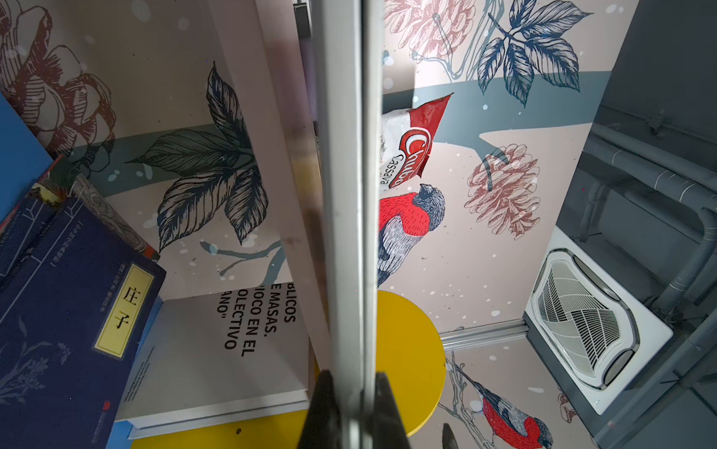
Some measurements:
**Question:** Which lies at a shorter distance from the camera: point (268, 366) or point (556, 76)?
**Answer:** Point (268, 366)

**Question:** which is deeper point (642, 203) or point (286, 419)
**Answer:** Point (642, 203)

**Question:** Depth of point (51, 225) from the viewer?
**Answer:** 25.2 cm

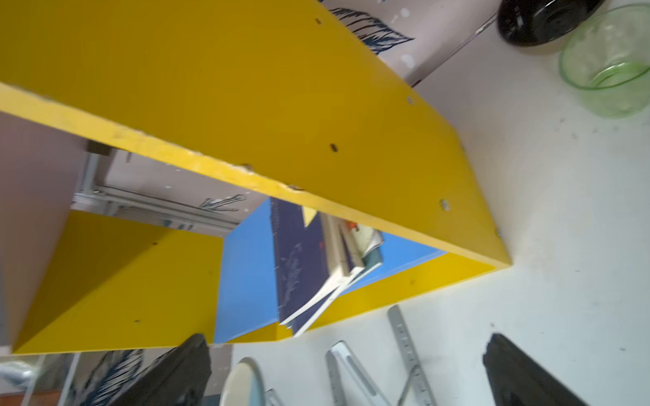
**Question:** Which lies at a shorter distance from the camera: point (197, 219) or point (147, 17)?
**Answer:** Point (147, 17)

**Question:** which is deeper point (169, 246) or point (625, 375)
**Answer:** Point (169, 246)

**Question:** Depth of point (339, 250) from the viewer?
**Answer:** 28.6 cm

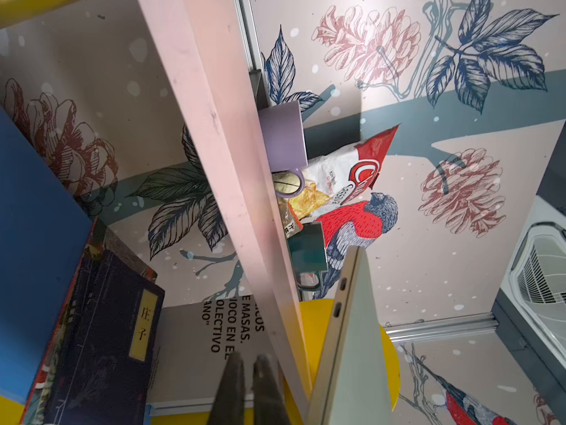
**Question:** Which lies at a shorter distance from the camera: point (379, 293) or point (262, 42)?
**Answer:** Point (262, 42)

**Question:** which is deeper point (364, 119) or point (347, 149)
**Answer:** Point (364, 119)

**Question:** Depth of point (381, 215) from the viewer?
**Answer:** 67.1 cm

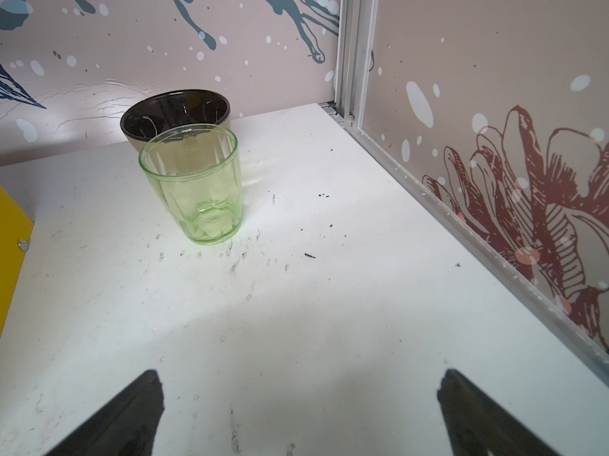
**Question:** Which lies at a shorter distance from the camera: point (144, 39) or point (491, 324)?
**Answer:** Point (491, 324)

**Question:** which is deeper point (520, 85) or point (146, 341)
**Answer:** Point (520, 85)

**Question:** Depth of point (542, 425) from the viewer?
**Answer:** 16.1 cm

